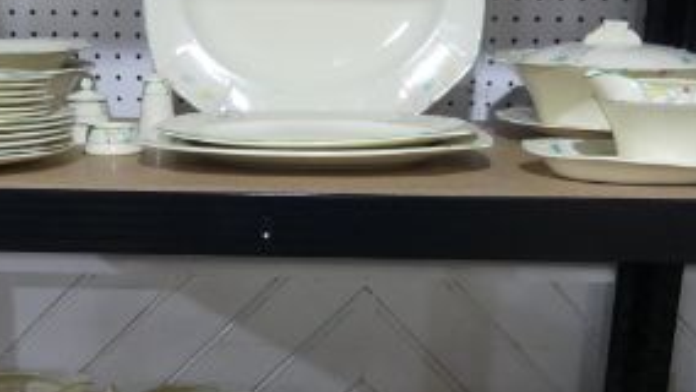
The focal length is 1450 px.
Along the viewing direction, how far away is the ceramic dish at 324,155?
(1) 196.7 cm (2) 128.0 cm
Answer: 2
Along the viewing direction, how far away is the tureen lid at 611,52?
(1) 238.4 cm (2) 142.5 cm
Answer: 2
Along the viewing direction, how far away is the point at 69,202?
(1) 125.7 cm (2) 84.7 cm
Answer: 1
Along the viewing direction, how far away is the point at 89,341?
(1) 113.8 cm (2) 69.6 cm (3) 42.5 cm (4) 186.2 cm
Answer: 4
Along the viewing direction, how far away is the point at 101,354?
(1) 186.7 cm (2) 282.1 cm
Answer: 1
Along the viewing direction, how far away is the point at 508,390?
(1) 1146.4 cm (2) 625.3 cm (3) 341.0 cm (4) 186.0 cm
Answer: 4
